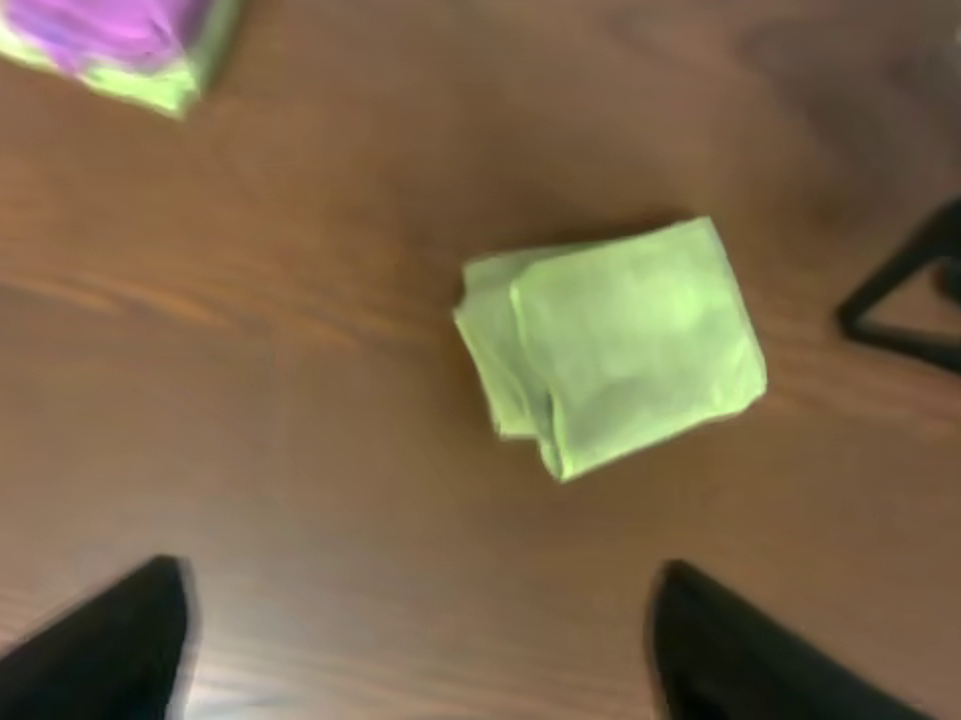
### How far ahead of the fingertips is the purple cloth at x=133, y=33, measured along the gripper's pointing direction?
290 millimetres

### From the end effector's own viewpoint, up or down to point at the purple cloth at x=133, y=33?
up

### The green cloth at x=603, y=323 within 390 millimetres of the fingers' ends?
yes

### Would the gripper have to move left or right to meet the purple cloth at x=133, y=33?
left

